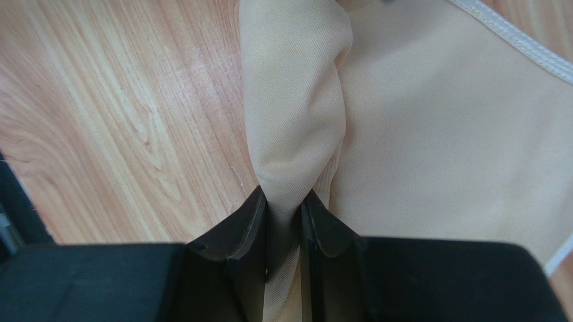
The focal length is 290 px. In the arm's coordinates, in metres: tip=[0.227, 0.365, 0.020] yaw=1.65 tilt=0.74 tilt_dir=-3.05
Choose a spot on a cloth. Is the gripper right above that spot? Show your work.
Cloth: at (408, 108)
Going straight down, the gripper lands at: (281, 193)
Gap right in the picture ≈ 0.066 m
Gap up in the picture ≈ 0.043 m
Picture right, in the arm's axes = (cos(yaw), sin(yaw)) = (cos(1.65), sin(1.65)) = (-0.079, 0.997)
Picture up, in the arm's axes = (-sin(yaw), cos(yaw)) = (-0.997, -0.079)
Move = gap right × picture right + gap up × picture up = 0.066 × (-0.079, 0.997) + 0.043 × (-0.997, -0.079) = (-0.048, 0.062) m
New position = tip + move = (0.227, 0.365) + (-0.048, 0.062) = (0.179, 0.427) m
Distance to move = √((-0.048)² + 0.062²) = 0.078 m
Lined up (within 0.02 m)? 0.078 ≥ 0.02, so no
